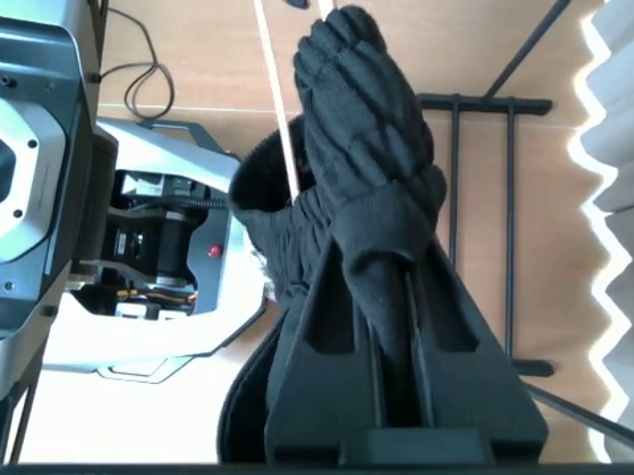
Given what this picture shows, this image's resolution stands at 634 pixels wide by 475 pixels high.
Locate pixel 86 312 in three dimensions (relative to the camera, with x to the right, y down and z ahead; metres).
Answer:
(-0.495, 0.161, 0.941)

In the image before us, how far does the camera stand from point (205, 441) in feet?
3.689

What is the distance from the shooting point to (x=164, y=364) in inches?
36.91

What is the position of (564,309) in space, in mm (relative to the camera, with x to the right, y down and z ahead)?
(711, 207, 1157)

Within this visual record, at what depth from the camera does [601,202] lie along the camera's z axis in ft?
3.925

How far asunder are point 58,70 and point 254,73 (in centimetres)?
94.7

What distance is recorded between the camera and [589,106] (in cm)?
123.8

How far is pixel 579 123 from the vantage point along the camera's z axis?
1.234 meters

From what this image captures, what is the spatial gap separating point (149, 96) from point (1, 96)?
960 millimetres

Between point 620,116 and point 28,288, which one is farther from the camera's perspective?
point 620,116

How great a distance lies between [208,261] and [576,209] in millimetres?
1048

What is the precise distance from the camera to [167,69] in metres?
1.294

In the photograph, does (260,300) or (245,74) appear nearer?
(260,300)

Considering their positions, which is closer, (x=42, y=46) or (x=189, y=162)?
(x=42, y=46)

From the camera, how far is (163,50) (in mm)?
1304

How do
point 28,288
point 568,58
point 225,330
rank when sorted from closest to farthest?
point 28,288 → point 225,330 → point 568,58

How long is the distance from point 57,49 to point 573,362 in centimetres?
132.0

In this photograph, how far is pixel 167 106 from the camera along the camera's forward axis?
127.4 centimetres

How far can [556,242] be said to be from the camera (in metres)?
1.186

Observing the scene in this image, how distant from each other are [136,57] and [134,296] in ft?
2.479

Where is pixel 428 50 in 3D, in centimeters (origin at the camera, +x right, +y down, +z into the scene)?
(34.8, -58.0, 128.7)

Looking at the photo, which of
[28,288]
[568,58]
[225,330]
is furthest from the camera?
[568,58]

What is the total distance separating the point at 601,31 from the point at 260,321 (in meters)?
1.363
